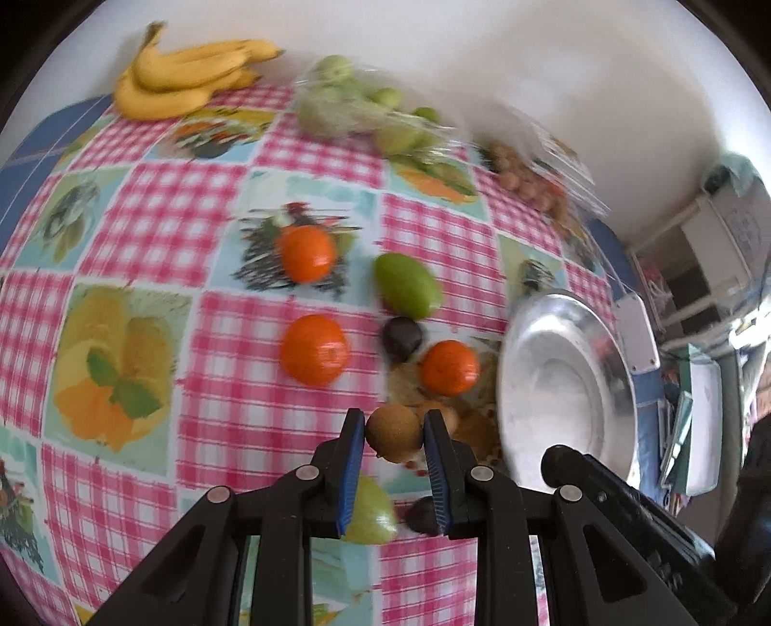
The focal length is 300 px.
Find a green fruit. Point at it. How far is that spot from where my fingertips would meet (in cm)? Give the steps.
Where the fingertips would meet: at (389, 416), depth: about 13.1 cm
Green fruit: at (408, 288), depth: about 19.1 cm
Ahead = object depth - fingertip depth = 19.1 - 13.1 = 6.0 cm
Right of the fingertips: about 1.2 cm
Down from the fingertips: about -6.8 cm
Total distance = sqrt(ahead^2 + right^2 + down^2) = sqrt(6.0^2 + 1.2^2 + (-6.8)^2) = 9.1 cm
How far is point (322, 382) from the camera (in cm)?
15.9
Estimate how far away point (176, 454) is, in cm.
12.9
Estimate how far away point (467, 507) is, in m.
0.07
